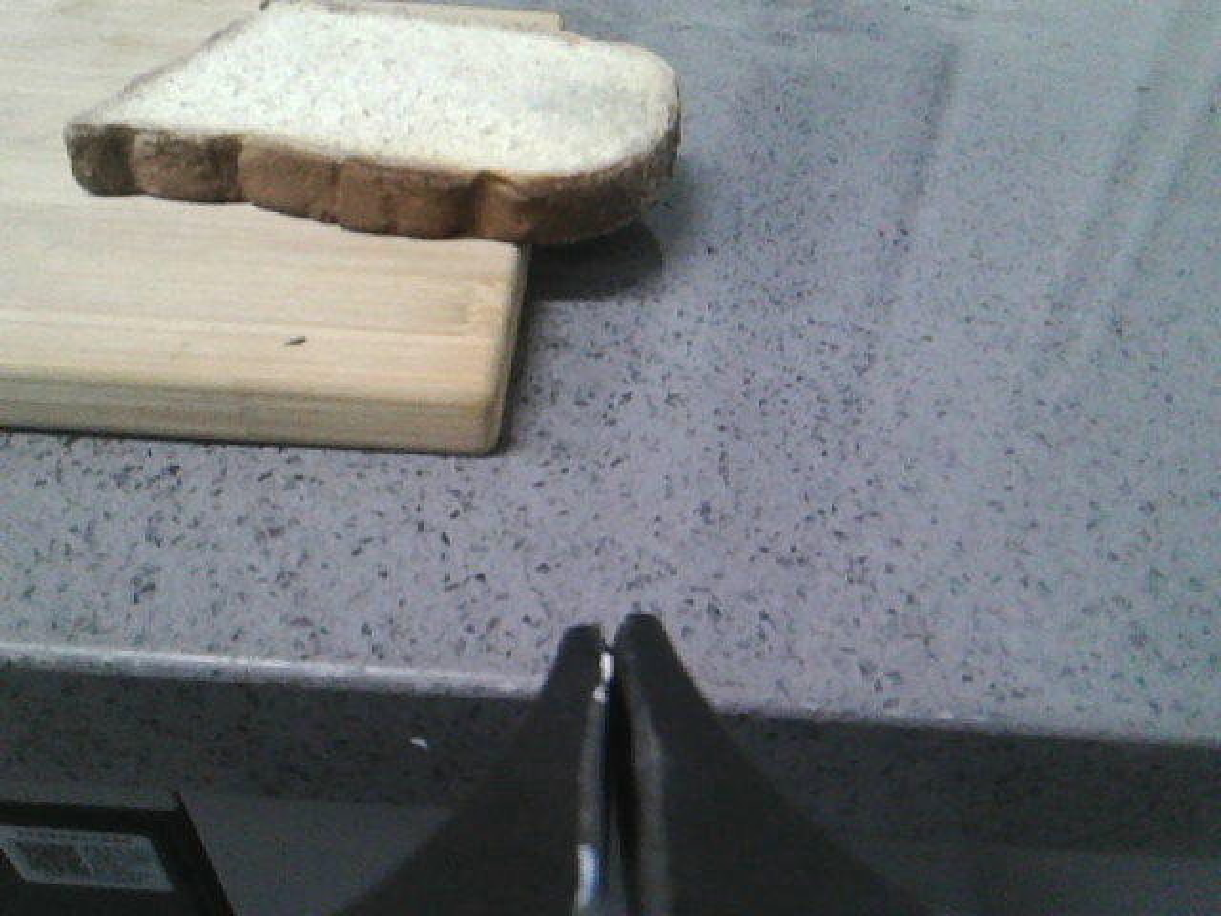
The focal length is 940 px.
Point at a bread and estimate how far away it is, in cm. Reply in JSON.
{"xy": [392, 115], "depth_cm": 24.0}
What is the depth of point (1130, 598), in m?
0.17
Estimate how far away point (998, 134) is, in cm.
34.6
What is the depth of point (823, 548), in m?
0.18
